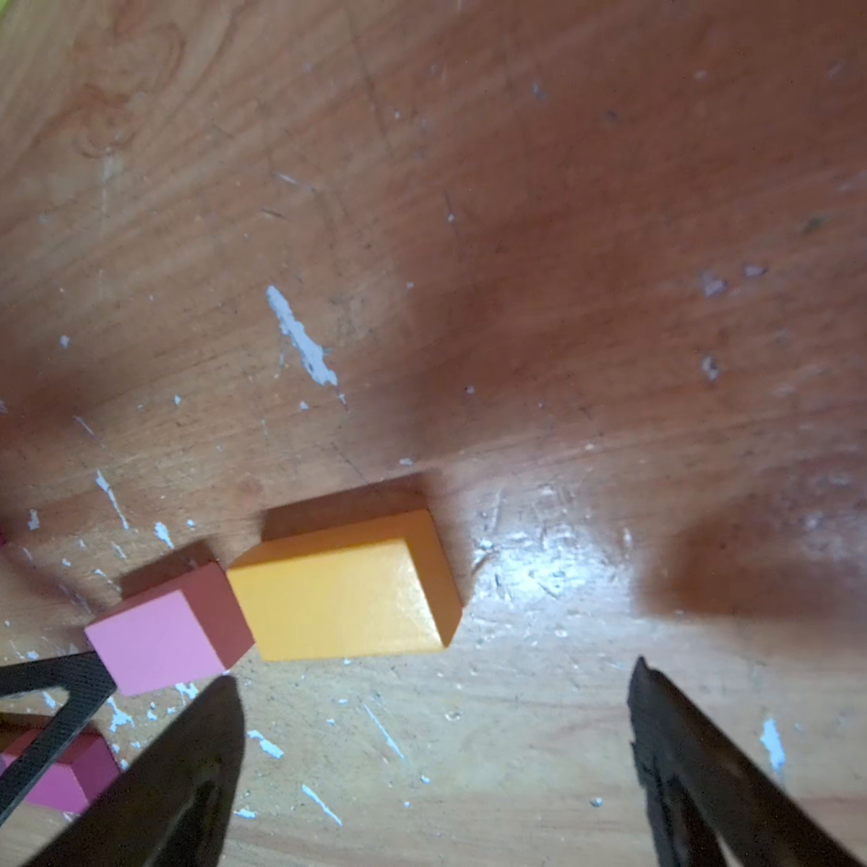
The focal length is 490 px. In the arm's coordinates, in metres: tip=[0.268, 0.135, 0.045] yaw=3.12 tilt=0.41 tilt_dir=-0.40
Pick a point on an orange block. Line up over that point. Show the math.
Orange block: at (345, 587)
Spot straight below the gripper: (494, 592)
Offset right in the picture ~ -0.033 m
Offset up in the picture ~ 0.004 m
Picture right, in the arm's axes = (cos(yaw), sin(yaw)) = (cos(3.12), sin(3.12)) = (-1.000, 0.022)
Picture up, in the arm's axes = (-sin(yaw), cos(yaw)) = (-0.022, -1.000)
Move = offset right * picture right + offset up * picture up = -0.033 * (-1.000, 0.022) + 0.004 * (-0.022, -1.000) = (0.033, -0.005) m
New position = tip + move = (0.268, 0.135) + (0.033, -0.005) = (0.301, 0.130) m
Distance to move = sqrt(0.033**2 + (-0.005)**2) = 0.033 m
Lined up before the move (within 0.02 m)? 0.033 >= 0.02, so no
